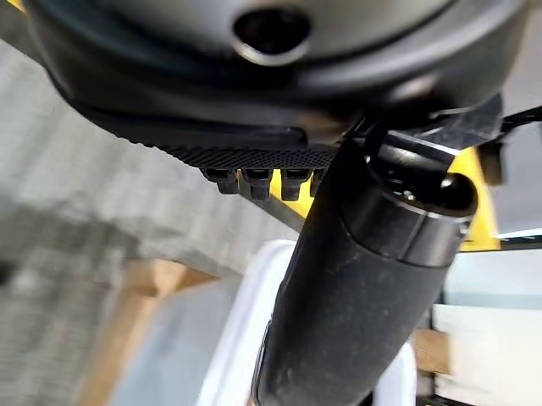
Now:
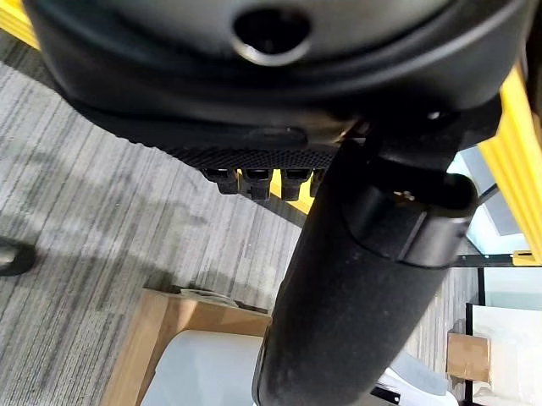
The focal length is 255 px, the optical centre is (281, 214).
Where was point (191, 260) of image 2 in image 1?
[174, 240]
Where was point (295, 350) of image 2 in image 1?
on the gripper
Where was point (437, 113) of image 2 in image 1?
on the gripper
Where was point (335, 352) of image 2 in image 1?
on the gripper
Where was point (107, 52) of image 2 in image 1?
on the gripper
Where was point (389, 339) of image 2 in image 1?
on the gripper
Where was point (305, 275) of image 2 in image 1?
on the gripper
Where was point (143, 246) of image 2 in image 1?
[129, 224]
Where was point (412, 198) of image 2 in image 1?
on the gripper
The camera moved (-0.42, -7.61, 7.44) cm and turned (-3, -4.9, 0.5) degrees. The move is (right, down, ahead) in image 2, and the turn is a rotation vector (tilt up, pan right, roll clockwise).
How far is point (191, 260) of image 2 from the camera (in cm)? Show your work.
Match in image 1: (174, 240)
Lens distortion: small
Corrected for the turn = (174, 240) rotated by (3, 4.9, -0.5) degrees = (199, 227)
Disparity in y = 227 - 260 = -33 px
Pixels from centre = 227 - 214 = 13 px
Depth = (focal length × move down - pixels from centre × move ahead) / disparity = (255 × (-7.61) - 13 × 7.44) / (-33) = (-1940.55 - 96.72) / (-33) = -2037.27 / (-33) = 61.7 cm
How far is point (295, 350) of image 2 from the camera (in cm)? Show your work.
Match in image 1: it moves with the camera, so can't triangulate
Depth ≈ 7.8 cm
